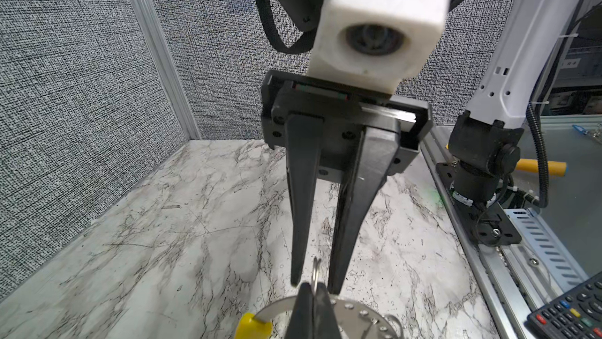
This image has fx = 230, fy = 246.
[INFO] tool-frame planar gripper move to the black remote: 0.301 metres right, 0.170 metres down.
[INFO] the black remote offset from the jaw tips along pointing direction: 0.096 metres.
